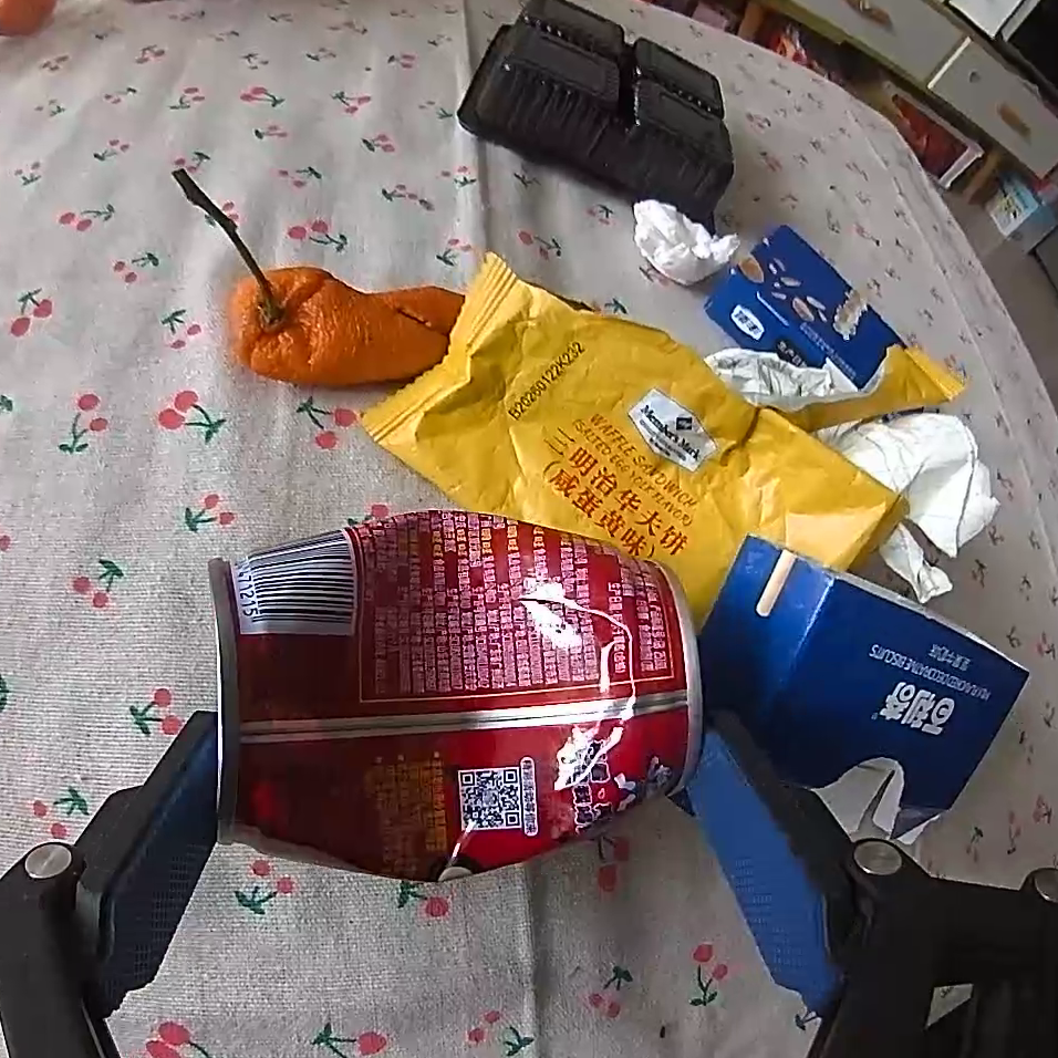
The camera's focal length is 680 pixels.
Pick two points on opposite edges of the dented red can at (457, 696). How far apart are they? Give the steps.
Actual span ≈ 6.1 cm
Edge pixels: (453, 511), (461, 877)
Span in the image = √((461 − 453)² + (877 − 511)²) = 366 px
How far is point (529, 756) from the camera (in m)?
0.101
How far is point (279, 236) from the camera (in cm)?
18.8
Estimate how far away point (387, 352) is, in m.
0.166
